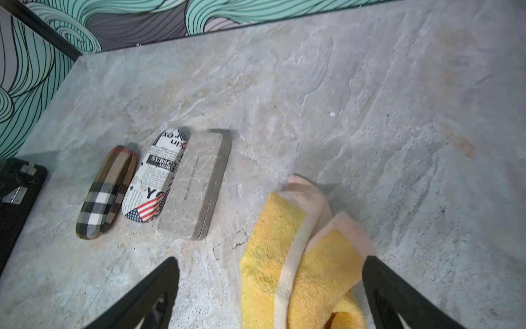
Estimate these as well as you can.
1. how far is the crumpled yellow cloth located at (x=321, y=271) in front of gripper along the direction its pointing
2.0 in
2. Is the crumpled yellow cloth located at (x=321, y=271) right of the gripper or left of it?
Right
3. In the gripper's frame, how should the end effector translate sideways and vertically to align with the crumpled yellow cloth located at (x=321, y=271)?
Right: 1.8 in and down: 2.9 in
